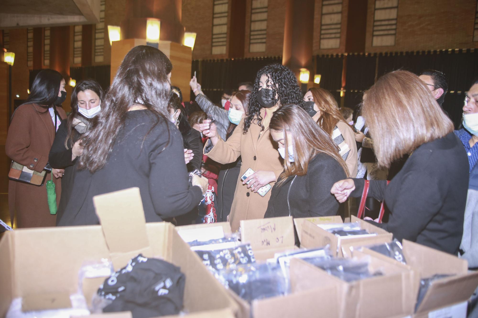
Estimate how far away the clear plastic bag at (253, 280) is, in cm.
97.0
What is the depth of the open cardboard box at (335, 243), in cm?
126.3
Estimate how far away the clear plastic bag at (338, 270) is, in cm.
101.9
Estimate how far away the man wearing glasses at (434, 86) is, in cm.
278.7
